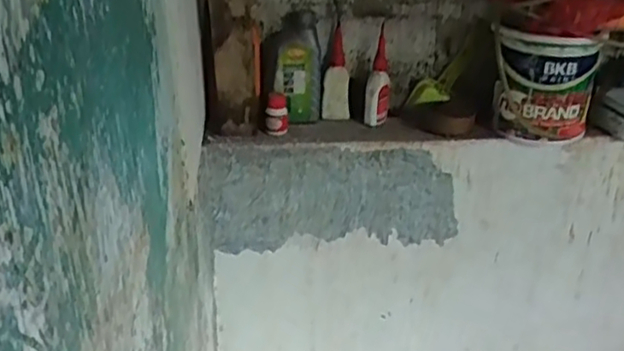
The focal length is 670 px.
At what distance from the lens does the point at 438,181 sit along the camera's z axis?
126.6 cm

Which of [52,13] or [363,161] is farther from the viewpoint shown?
[363,161]

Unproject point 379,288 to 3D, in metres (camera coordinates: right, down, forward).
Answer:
(0.142, 0.239, 1.406)

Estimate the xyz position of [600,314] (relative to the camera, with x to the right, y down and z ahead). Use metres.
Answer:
(0.637, 0.307, 1.471)

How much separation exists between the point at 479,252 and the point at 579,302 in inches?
10.95

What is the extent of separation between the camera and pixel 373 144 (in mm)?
1244

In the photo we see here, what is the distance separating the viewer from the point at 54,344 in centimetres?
35.2

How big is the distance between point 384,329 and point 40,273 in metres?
1.184

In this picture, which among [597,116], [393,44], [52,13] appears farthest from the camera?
[393,44]

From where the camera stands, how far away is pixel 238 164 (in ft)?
4.026

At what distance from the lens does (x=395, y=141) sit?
125.4 cm

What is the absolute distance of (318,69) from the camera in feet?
4.081

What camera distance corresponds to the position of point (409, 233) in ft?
4.376

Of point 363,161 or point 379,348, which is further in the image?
point 379,348

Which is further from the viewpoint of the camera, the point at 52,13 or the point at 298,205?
the point at 298,205

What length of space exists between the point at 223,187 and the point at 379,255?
0.354m

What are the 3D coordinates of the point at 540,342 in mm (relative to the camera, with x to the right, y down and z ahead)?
(514, 373, 1495)

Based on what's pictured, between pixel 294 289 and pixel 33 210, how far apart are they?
1070 millimetres

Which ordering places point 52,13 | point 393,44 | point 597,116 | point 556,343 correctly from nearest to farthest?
point 52,13, point 597,116, point 393,44, point 556,343

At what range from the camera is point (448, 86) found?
1.327 metres

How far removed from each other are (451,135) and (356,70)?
230 millimetres

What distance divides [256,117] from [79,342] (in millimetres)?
870

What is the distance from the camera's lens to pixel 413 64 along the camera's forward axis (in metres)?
1.380
